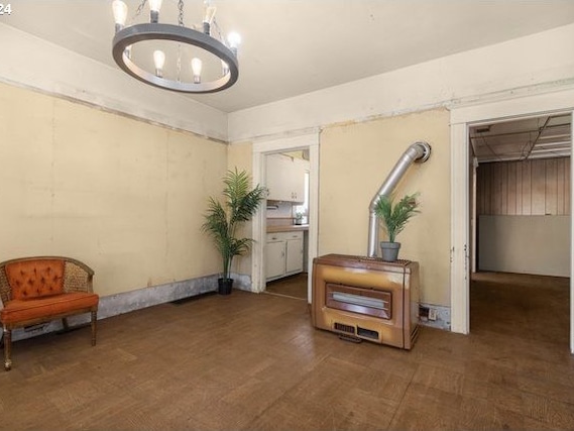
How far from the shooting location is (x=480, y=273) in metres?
6.74

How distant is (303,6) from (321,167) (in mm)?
1947

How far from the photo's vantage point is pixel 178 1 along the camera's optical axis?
2.36 m

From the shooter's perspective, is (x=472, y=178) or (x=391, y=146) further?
(x=472, y=178)

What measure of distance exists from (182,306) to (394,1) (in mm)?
4009

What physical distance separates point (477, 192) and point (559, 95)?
511 cm

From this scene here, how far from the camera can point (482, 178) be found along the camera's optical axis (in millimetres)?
7289

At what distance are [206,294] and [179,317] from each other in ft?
3.37

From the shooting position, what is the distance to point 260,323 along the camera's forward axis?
3362mm

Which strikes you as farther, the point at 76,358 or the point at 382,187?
the point at 382,187

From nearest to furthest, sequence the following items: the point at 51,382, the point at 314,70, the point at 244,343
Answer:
the point at 51,382 < the point at 244,343 < the point at 314,70

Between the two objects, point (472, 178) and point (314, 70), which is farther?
point (472, 178)

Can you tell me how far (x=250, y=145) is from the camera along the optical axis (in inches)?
189

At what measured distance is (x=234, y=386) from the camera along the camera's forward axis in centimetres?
211

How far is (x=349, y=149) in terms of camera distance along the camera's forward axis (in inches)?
151

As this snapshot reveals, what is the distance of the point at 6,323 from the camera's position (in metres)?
2.29

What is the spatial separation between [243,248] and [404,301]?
2.82m

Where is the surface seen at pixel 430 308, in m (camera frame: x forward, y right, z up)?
(3.26, 1.56, -1.01)

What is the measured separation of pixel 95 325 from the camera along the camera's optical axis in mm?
2752

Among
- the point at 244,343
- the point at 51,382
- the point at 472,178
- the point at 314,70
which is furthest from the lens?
the point at 472,178

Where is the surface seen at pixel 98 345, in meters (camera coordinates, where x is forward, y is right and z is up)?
(2.74, -1.74, -1.20)

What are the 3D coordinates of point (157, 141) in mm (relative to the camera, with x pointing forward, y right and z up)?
(4010, -1739, 991)

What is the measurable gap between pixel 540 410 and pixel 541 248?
6175mm
